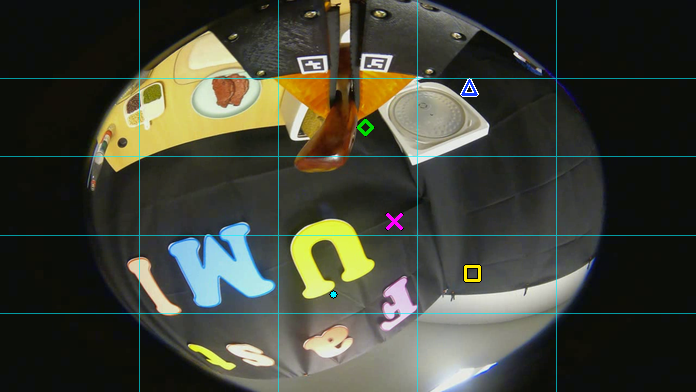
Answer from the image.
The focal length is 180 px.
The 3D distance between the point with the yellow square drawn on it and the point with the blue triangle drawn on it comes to 1.36 metres.
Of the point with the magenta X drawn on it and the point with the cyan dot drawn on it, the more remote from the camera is the point with the magenta X drawn on it.
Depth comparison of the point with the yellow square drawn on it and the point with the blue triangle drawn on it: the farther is the point with the yellow square drawn on it.
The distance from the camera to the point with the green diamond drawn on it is 1.00 metres.
